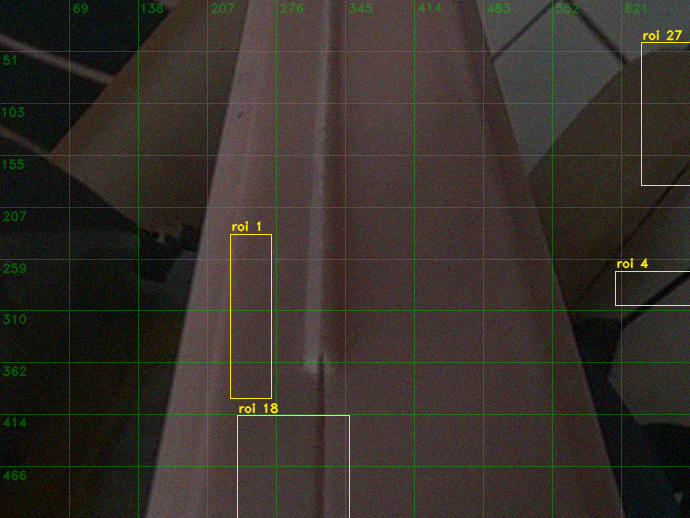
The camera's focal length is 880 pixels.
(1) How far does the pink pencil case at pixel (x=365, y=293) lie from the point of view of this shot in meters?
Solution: 0.072
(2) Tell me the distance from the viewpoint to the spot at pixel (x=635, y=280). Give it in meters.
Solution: 0.373
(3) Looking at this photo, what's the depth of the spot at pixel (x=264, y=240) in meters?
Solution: 0.077
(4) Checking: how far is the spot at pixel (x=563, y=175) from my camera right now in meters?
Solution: 0.397
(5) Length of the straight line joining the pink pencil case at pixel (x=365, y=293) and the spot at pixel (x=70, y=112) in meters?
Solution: 0.583
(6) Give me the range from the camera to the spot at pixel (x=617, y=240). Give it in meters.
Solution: 0.372
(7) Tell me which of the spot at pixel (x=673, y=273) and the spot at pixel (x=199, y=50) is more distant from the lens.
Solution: spot at pixel (x=199, y=50)
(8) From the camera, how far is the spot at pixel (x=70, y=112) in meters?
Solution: 0.613
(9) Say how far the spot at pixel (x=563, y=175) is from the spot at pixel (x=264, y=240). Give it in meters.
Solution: 0.339
